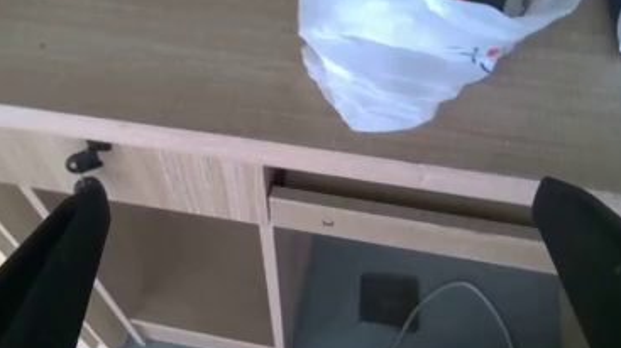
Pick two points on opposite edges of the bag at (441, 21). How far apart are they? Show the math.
Real size ≈ 16.6 cm
Edge pixels: (300, 21), (552, 21)
Size in the image = 552 - 300 = 252 px
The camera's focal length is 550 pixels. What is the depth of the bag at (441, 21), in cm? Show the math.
Distance from the camera = focal length · real size / size in the image = 550 · 16.6 / 252 = 36.2 cm
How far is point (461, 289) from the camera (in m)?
1.09
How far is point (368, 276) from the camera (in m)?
1.11
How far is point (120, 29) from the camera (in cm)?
47.6
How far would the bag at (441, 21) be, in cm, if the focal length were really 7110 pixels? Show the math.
Distance from the camera = focal length · real size / size in the image = 7110 · 16.6 / 252 = 468.4 cm
